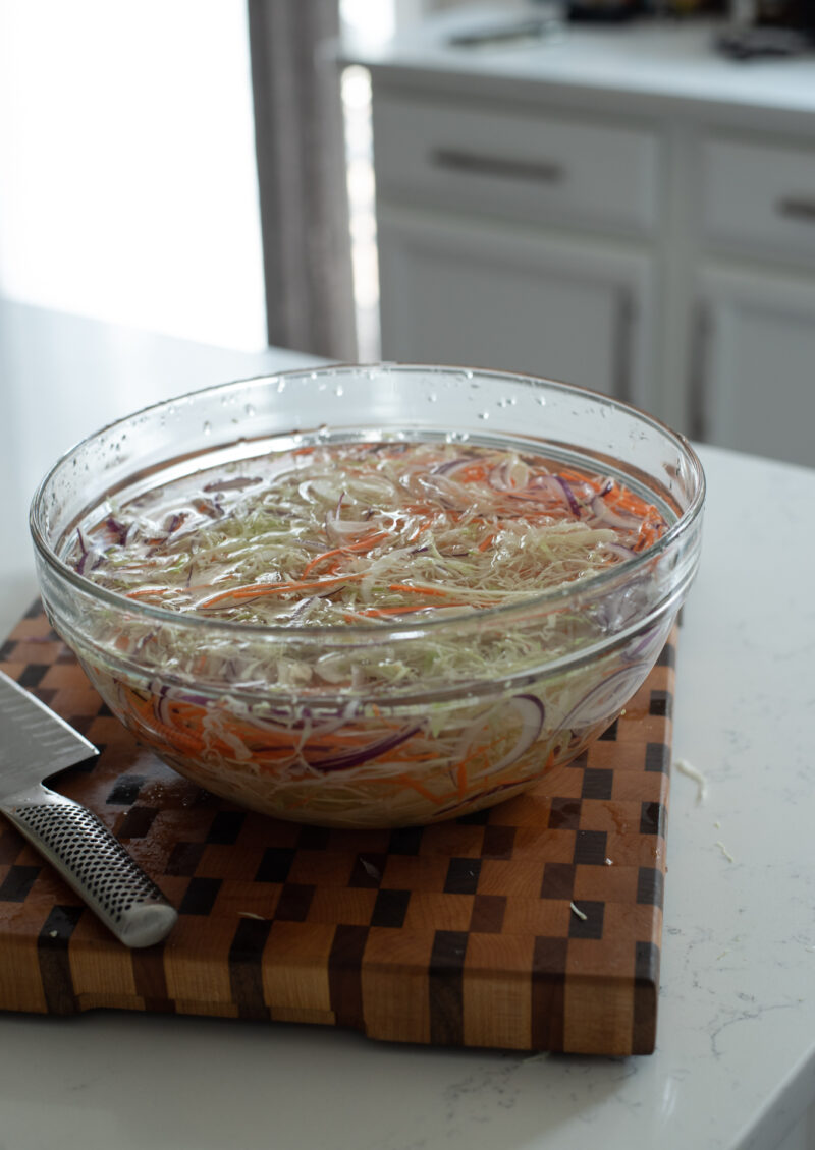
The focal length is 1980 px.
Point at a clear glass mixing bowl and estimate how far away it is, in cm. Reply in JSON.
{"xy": [404, 719], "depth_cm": 84.7}
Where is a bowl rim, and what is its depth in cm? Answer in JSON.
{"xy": [374, 628], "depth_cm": 82.3}
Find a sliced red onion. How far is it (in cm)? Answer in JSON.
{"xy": [365, 751], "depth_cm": 85.6}
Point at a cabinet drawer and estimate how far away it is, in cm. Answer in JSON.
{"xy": [515, 164], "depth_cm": 240.9}
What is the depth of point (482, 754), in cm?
87.4
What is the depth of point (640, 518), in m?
1.008
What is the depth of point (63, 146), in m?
3.318
